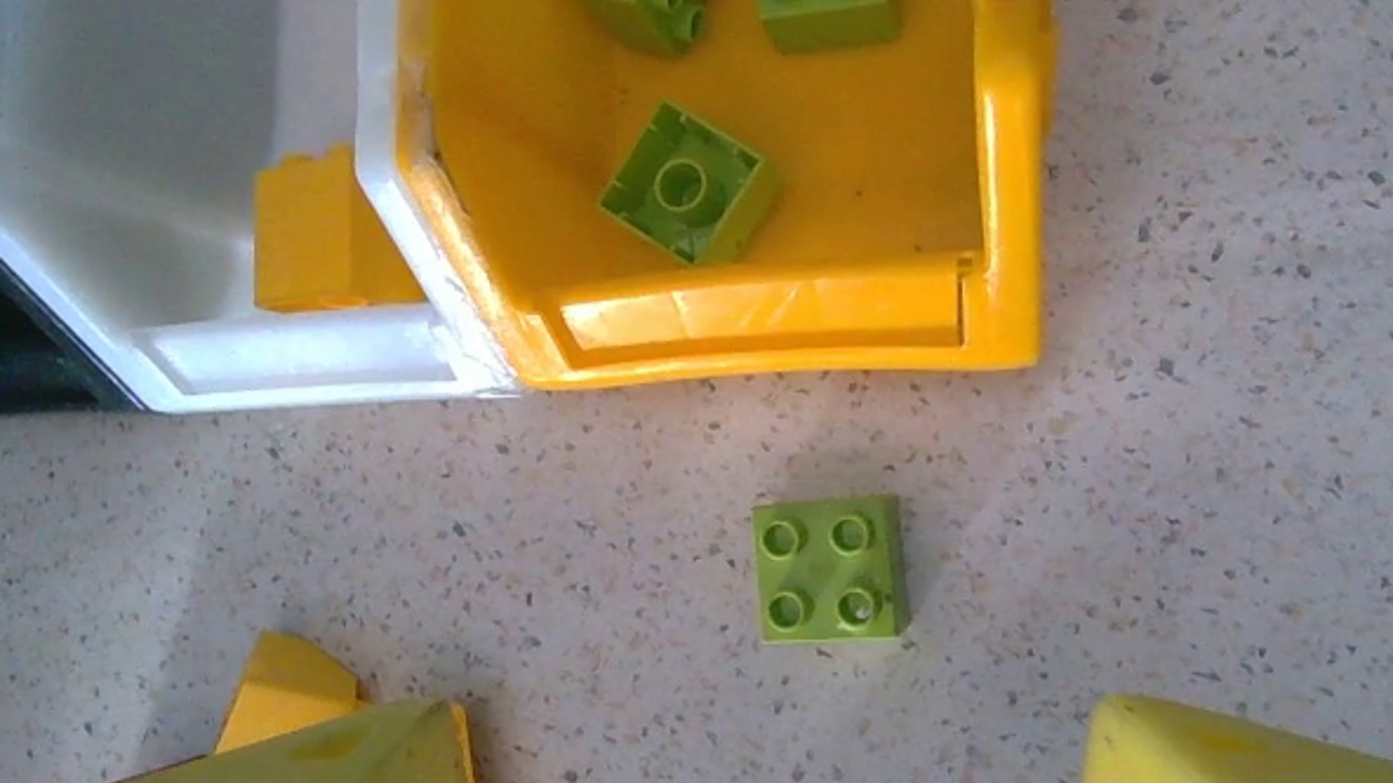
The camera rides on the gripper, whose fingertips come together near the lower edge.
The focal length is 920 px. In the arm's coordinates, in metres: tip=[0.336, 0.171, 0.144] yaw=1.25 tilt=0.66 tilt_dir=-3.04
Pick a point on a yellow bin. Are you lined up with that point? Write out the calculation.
Yellow bin: pixel (1012, 137)
Going straight down, the gripper lands at: (937, 619)
Error right in the image ≈ 0.024 m
Error up in the image ≈ 0.086 m
Image right, in the arm's axes = (cos(yaw), sin(yaw)) = (cos(1.25), sin(1.25)) = (0.315, 0.949)
Image up, in the arm's axes = (-sin(yaw), cos(yaw)) = (-0.949, 0.315)
Move = error right × image right + error up × image up = 0.024 × (0.315, 0.949) + 0.086 × (-0.949, 0.315) = (-0.074, 0.050) m
New position = tip + move = (0.336, 0.171) + (-0.074, 0.050) = (0.262, 0.221) m
Length of the move = √((-0.074)² + 0.050²) = 0.089 m
Lined up (within 0.02 m)? 0.089 ≥ 0.02, so no
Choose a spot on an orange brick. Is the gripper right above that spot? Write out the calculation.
Orange brick: pixel (295, 690)
Going straight down, the gripper lands at: (937, 619)
Error right in the image ≈ -0.170 m
Error up in the image ≈ -0.021 m
Image right, in the arm's axes = (cos(yaw), sin(yaw)) = (cos(1.25), sin(1.25)) = (0.315, 0.949)
Image up, in the arm's axes = (-sin(yaw), cos(yaw)) = (-0.949, 0.315)
Move = error right × image right + error up × image up = -0.170 × (0.315, 0.949) + (-0.021) × (-0.949, 0.315) = (-0.034, -0.168) m
New position = tip + move = (0.336, 0.171) + (-0.034, -0.168) = (0.302, 0.003) m
Length of the move = √((-0.034)² + (-0.168)²) = 0.171 m
Lined up (within 0.02 m)? 0.171 ≥ 0.02, so no
